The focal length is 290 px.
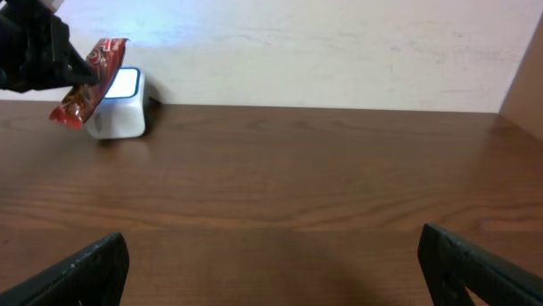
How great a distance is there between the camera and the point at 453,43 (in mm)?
554

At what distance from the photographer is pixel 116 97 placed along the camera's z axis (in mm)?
464

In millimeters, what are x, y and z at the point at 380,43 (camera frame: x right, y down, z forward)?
(210, -210, 552)

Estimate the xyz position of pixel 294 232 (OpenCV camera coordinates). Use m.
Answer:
(0.025, 0.087, 0.317)

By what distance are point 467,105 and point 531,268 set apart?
16.85 inches

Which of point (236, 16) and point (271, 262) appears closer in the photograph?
point (271, 262)

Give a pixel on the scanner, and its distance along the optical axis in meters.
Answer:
(120,115), 0.452 meters

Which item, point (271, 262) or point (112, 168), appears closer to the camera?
point (271, 262)

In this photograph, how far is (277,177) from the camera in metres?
0.400

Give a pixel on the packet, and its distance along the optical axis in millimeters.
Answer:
(101, 78), 403 millimeters

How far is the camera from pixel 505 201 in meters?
0.376

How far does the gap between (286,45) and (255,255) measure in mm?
408

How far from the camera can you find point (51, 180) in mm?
375

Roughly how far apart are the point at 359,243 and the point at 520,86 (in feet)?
1.778

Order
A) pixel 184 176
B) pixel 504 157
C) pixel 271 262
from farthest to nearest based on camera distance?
1. pixel 504 157
2. pixel 184 176
3. pixel 271 262

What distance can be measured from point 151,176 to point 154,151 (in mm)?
66

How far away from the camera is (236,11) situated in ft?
1.699

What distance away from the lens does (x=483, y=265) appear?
7.0 cm

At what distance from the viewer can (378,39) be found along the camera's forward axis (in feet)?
1.797
